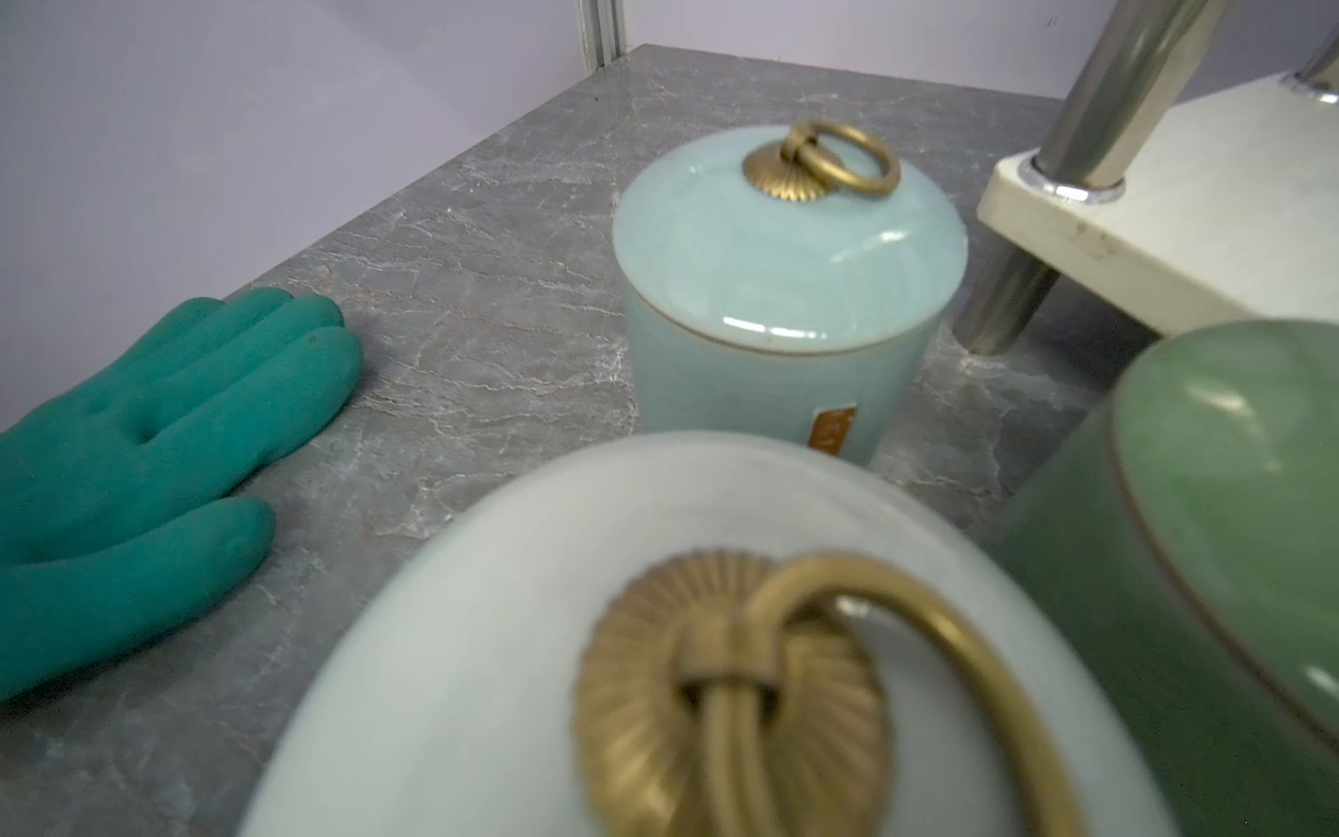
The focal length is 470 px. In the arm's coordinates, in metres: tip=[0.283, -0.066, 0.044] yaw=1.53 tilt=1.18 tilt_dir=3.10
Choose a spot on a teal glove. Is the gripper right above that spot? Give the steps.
Teal glove: pixel (145, 448)
Where the gripper would land: (674, 715)
Offset right in the picture ≈ -0.177 m
Offset up in the picture ≈ 0.070 m
Picture right, in the arm's axes = (cos(yaw), sin(yaw)) = (cos(1.53), sin(1.53)) = (0.041, 0.999)
Picture up, in the arm's axes = (-sin(yaw), cos(yaw)) = (-0.999, 0.041)
Move = offset right × picture right + offset up × picture up = -0.177 × (0.041, 0.999) + 0.070 × (-0.999, 0.041) = (-0.077, -0.174) m
New position = tip + move = (0.283, -0.066) + (-0.077, -0.174) = (0.206, -0.240) m
Length of the move = √((-0.077)² + (-0.174)²) = 0.190 m
Lined up (within 0.02 m)? 0.190 ≥ 0.02, so no
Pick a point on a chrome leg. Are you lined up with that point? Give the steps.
Chrome leg: pixel (1006, 304)
Where the gripper would land: (674, 715)
Offset right in the picture ≈ 0.129 m
Offset up in the picture ≈ 0.125 m
Picture right, in the arm's axes = (cos(yaw), sin(yaw)) = (cos(1.53), sin(1.53)) = (0.041, 0.999)
Picture up, in the arm's axes = (-sin(yaw), cos(yaw)) = (-0.999, 0.041)
Move = offset right × picture right + offset up × picture up = 0.129 × (0.041, 0.999) + 0.125 × (-0.999, 0.041) = (-0.120, 0.134) m
New position = tip + move = (0.283, -0.066) + (-0.120, 0.134) = (0.163, 0.068) m
Length of the move = √((-0.120)² + 0.134²) = 0.180 m
Lined up (within 0.02 m)? 0.180 ≥ 0.02, so no
